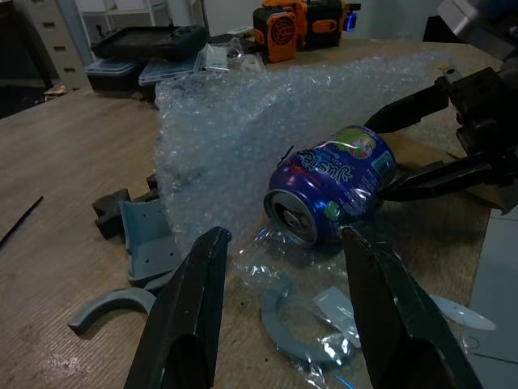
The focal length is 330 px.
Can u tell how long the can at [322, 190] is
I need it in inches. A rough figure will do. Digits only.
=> 4
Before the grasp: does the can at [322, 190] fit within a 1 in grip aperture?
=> No
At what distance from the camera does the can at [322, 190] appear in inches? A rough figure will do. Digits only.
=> 9
